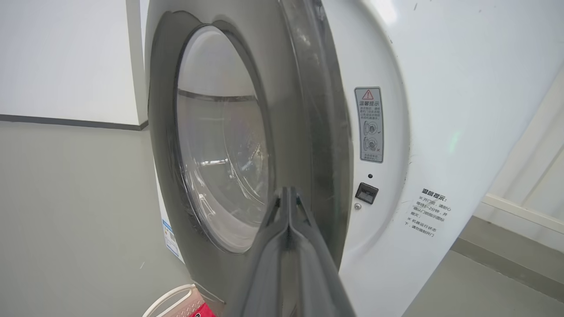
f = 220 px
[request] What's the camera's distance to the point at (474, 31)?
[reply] 16.1 cm
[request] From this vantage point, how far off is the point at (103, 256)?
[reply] 63.0 cm
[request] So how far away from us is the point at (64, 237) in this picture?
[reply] 65.7 cm
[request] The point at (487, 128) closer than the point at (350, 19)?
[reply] yep
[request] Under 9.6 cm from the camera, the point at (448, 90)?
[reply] nope
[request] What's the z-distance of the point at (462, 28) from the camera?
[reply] 16.5 cm
